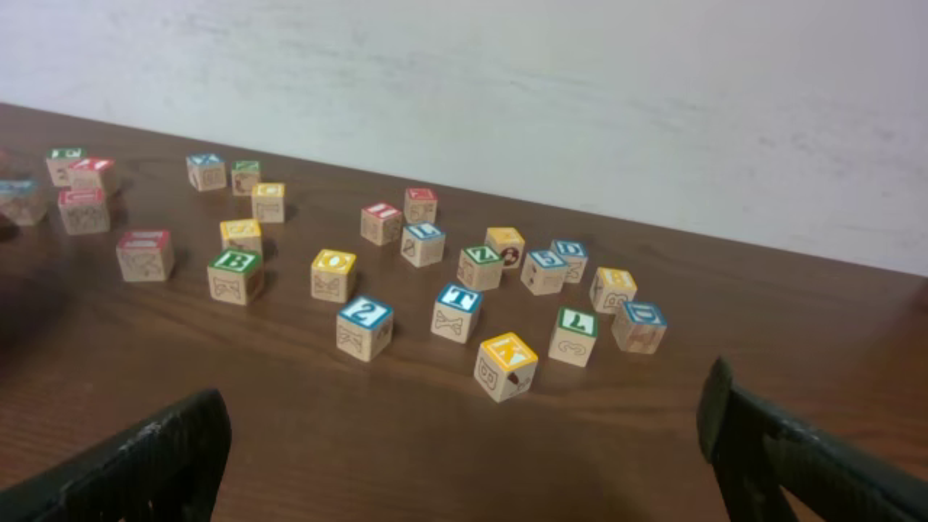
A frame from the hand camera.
Let me know the depth of the cube located at column 456, row 312. [m] Roughly is fine. Approximately 0.35 metres.
How far should the hand move laterally to line up with the yellow block located at column 334, row 261? [m] Roughly is fine. Left: 0.10 metres.
Would the hand remain short of the yellow block located at column 334, row 261 following a 0.1 metres forward move along its axis? Yep.
